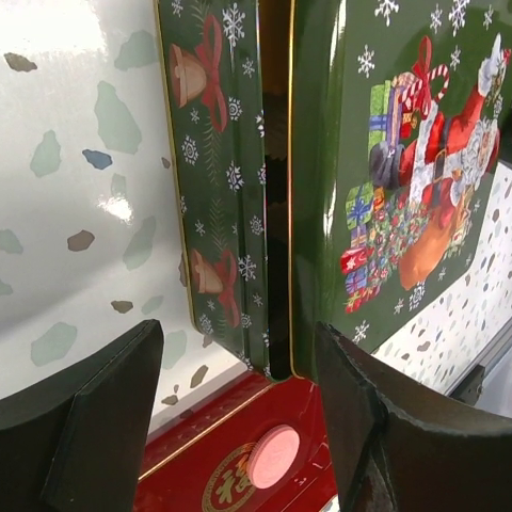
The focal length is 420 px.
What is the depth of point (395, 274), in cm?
18.8
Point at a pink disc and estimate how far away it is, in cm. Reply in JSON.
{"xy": [274, 456], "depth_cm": 28.0}
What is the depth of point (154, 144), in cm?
16.6
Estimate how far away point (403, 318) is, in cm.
21.2
